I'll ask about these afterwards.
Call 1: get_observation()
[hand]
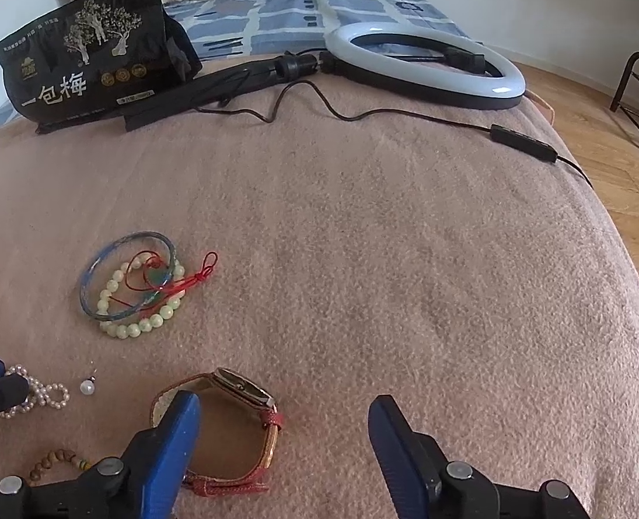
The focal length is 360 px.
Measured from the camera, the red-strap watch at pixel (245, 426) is 6.0 inches away.
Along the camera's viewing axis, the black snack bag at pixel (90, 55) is 11.0 inches out.
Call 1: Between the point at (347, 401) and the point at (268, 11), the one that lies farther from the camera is the point at (268, 11).
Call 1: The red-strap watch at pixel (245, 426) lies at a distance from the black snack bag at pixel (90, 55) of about 15.1 inches.
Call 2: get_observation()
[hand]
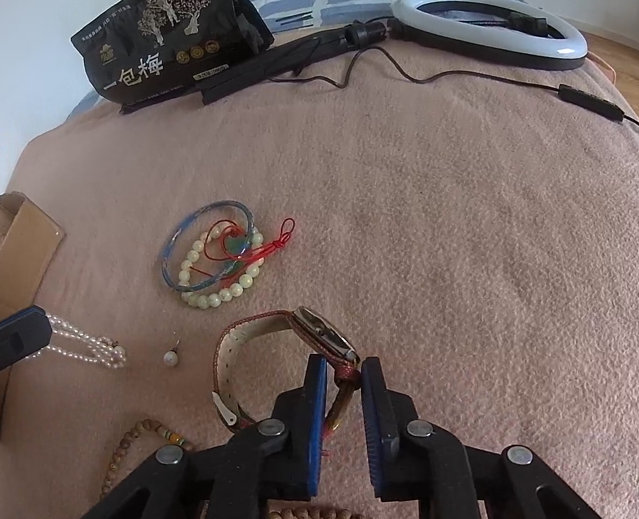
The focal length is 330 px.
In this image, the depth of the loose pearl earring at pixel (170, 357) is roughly 6.7 inches.
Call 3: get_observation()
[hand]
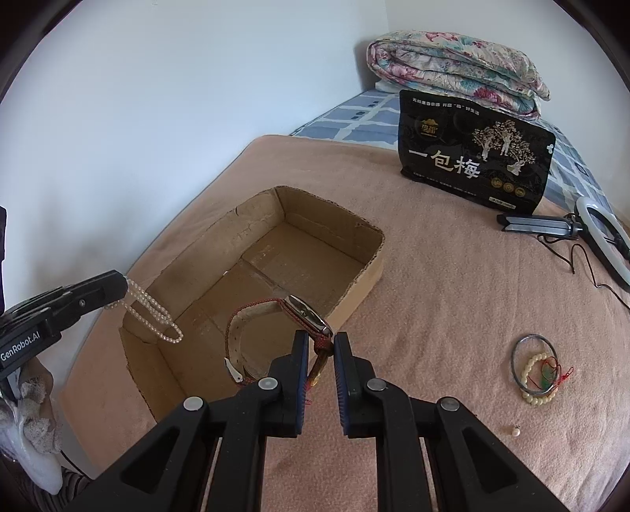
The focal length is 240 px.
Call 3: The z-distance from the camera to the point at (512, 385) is 6.4 inches.
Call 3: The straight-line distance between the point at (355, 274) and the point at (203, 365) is 7.5 inches.
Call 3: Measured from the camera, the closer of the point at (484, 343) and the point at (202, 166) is the point at (484, 343).
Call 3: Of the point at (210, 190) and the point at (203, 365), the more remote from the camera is the point at (210, 190).
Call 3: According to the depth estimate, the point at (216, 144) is 16.8 inches from the camera.
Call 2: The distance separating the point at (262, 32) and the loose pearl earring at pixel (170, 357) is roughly 13.5 inches.
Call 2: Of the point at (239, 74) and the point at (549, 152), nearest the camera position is the point at (549, 152).
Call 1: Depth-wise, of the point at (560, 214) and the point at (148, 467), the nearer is the point at (148, 467).
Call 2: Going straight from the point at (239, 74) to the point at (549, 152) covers 11.5 inches.
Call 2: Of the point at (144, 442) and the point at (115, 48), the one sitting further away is the point at (115, 48).
